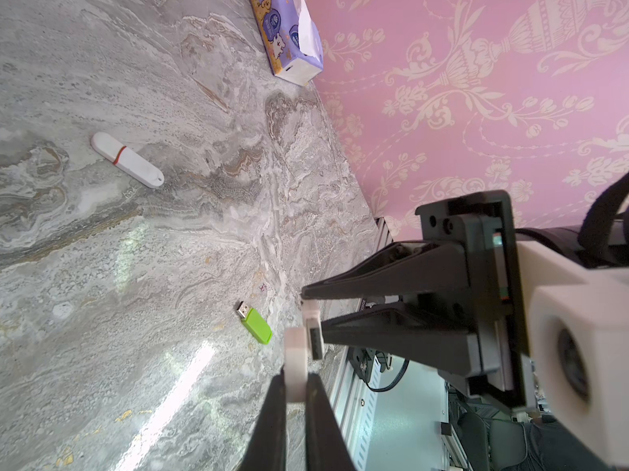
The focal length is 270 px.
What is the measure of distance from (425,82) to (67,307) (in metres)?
0.667

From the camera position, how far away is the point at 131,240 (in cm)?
21.4

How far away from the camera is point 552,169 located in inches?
23.29

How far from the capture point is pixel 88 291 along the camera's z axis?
7.20 inches

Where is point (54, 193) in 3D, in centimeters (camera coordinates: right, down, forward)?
(-18.4, -2.8, 17.8)

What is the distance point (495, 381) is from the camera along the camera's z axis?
0.142 meters

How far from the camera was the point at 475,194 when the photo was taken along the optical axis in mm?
142

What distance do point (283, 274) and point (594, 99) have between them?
0.624 metres

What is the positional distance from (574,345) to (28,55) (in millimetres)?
331

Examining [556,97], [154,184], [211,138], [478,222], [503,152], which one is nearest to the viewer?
[478,222]

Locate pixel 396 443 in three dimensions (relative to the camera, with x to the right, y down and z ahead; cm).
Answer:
(15.4, 37.2, 53.1)

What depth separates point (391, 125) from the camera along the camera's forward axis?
25.42 inches

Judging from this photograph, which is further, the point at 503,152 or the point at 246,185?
the point at 503,152

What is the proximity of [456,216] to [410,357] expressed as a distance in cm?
6.9

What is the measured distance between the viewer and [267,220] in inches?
14.22

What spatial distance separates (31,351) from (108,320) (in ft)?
0.140

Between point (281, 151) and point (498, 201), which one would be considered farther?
point (281, 151)

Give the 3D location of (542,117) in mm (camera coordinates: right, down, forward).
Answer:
(437, -215, 553)

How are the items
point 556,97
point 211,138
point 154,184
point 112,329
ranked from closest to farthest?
point 112,329, point 154,184, point 211,138, point 556,97

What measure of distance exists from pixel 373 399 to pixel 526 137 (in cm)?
56.8

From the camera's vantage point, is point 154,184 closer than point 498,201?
No

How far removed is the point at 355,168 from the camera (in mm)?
725

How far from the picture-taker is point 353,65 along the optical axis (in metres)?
0.605
